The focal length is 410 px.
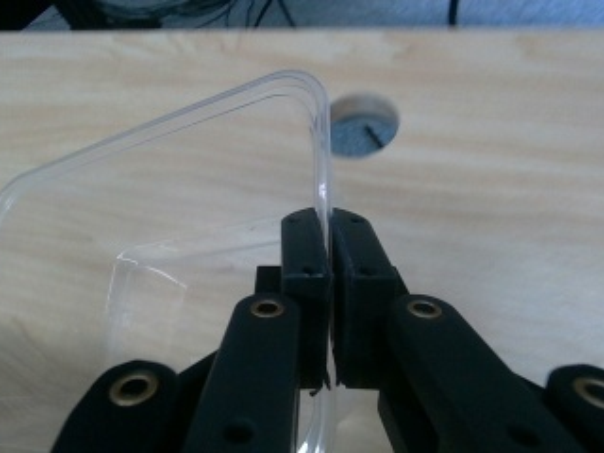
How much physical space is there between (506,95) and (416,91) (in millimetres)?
48

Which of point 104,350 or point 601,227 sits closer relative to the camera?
point 601,227

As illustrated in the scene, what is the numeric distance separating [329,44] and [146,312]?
0.692 feet

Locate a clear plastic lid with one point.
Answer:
(116, 234)

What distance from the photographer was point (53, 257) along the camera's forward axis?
243 millimetres

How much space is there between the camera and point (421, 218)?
0.207 meters

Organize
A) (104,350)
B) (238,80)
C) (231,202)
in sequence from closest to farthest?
1. (104,350)
2. (231,202)
3. (238,80)

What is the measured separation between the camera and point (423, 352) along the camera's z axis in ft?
0.208

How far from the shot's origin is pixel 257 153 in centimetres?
25.0

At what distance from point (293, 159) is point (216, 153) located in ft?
0.167

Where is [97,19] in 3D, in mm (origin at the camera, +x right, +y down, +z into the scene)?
(-670, -677, 1298)

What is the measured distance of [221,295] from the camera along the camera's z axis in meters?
0.208

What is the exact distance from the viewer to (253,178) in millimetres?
242

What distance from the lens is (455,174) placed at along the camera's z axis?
214 mm

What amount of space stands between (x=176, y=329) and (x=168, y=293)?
0.021m

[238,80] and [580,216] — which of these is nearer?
[580,216]

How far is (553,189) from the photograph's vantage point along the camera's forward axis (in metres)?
0.200

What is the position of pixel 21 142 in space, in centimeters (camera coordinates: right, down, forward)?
(-21.7, -6.5, 30.5)
